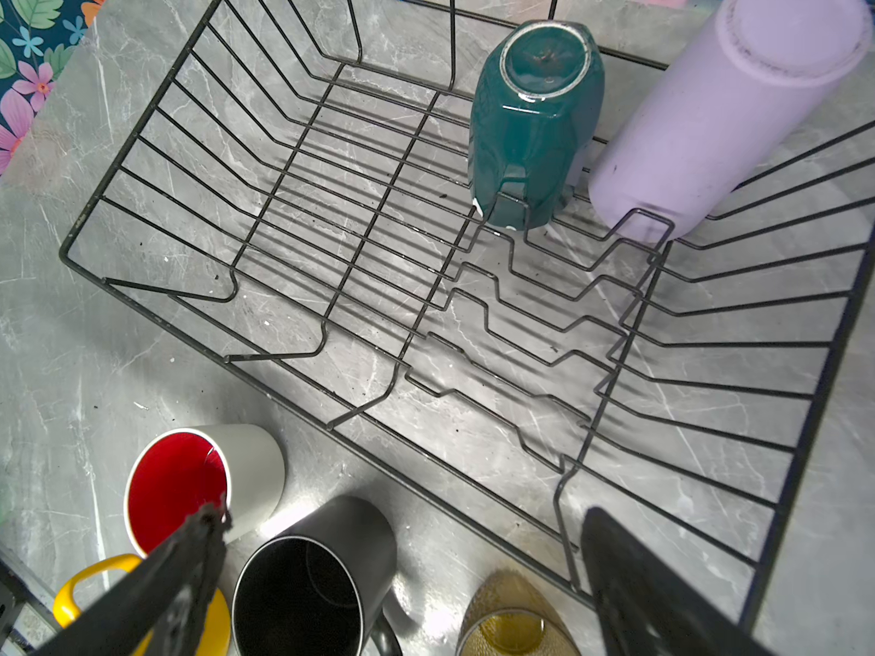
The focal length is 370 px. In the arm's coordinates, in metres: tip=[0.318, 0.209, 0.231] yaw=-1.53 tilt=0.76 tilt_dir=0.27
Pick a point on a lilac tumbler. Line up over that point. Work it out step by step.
Lilac tumbler: pixel (724, 113)
Going straight down, the gripper lands at: (451, 455)
Offset right in the image ≈ 0.151 m
Offset up in the image ≈ 0.162 m
Image right, in the arm's axes = (cos(yaw), sin(yaw)) = (cos(-1.53), sin(-1.53)) = (0.041, -0.999)
Image up, in the arm's axes = (-sin(yaw), cos(yaw)) = (0.999, 0.041)
Move = offset right × image right + offset up × image up = 0.151 × (0.041, -0.999) + 0.162 × (0.999, 0.041) = (0.168, -0.144) m
Goal = tip + move = (0.318, 0.209) + (0.168, -0.144) = (0.486, 0.065) m
Length of the move = √(0.168² + (-0.144)²) = 0.221 m
Lined up to begin with (within 0.02 m)? 0.221 ≥ 0.02, so no
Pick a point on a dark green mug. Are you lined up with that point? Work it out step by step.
Dark green mug: pixel (532, 130)
Going straight down, the gripper lands at: (451, 455)
Offset right in the image ≈ 0.062 m
Offset up in the image ≈ 0.171 m
Image right, in the arm's axes = (cos(yaw), sin(yaw)) = (cos(-1.53), sin(-1.53)) = (0.041, -0.999)
Image up, in the arm's axes = (-sin(yaw), cos(yaw)) = (0.999, 0.041)
Move = offset right × image right + offset up × image up = 0.062 × (0.041, -0.999) + 0.171 × (0.999, 0.041) = (0.173, -0.055) m
Goal = tip + move = (0.318, 0.209) + (0.173, -0.055) = (0.491, 0.154) m
Length of the move = √(0.173² + (-0.055)²) = 0.182 m
Lined up (within 0.02 m)? 0.182 ≥ 0.02, so no
